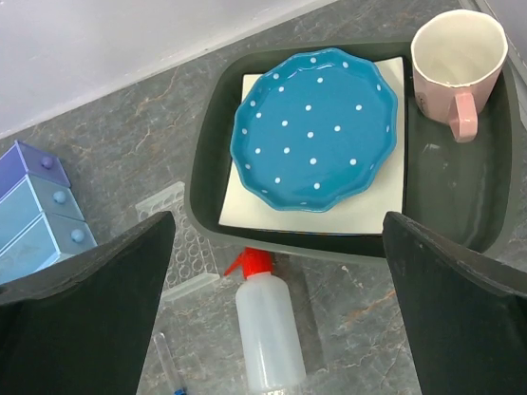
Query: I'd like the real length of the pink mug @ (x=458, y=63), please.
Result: around 110 millimetres
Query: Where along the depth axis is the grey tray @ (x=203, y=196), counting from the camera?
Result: around 460 millimetres
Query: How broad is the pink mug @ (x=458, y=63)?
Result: around 79 millimetres
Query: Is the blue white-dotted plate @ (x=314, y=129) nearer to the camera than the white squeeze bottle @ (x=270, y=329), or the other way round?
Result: the white squeeze bottle
